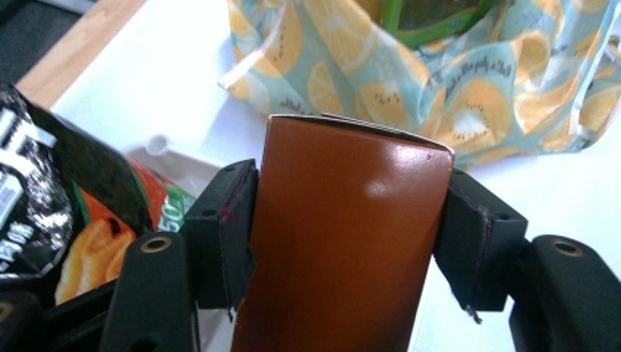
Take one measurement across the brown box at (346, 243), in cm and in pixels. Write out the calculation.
Physical size ~ 5.0 cm
Edges: (254, 228), (429, 257)
Size in pixels = sqrt((429 - 254)**2 + (257 - 228)**2) = 177 px
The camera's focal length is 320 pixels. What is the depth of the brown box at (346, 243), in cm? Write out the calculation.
Distance = focal length * physical size / size in pixels = 320 * 5.0 / 177 = 9.0 cm
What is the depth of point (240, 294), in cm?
8.3
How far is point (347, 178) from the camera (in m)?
0.09
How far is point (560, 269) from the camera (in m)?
0.06
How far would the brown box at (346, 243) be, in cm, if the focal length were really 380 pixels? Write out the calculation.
Distance = focal length * physical size / size in pixels = 380 * 5.0 / 177 = 10.7 cm
